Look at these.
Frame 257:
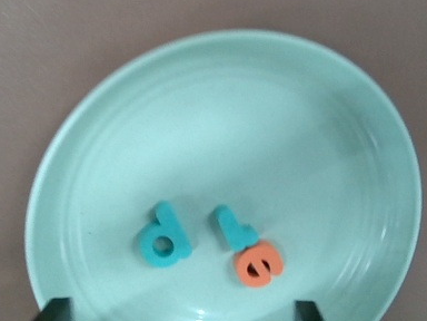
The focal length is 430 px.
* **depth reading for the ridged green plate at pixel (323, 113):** 224 millimeters
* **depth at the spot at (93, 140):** 202 millimeters
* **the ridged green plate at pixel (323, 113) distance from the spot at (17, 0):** 157 millimeters
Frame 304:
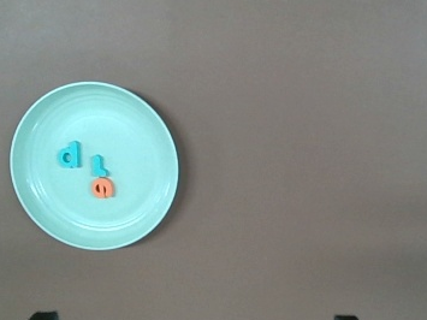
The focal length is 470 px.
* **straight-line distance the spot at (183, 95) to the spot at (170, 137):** 55 millimeters
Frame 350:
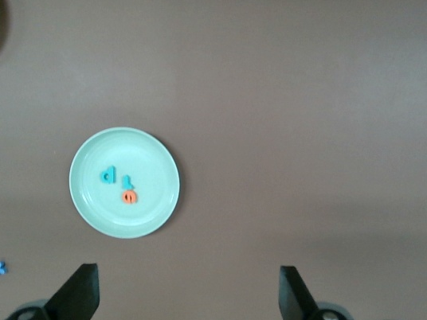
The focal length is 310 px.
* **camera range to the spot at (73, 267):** 593 millimeters
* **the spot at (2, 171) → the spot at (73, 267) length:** 227 millimeters
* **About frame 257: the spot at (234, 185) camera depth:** 230 millimeters
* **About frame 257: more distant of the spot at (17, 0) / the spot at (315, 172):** the spot at (315, 172)
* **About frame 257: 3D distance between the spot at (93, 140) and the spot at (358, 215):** 151 millimeters
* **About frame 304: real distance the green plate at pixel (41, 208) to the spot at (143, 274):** 149 millimeters
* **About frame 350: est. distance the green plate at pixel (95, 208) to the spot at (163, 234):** 135 millimeters
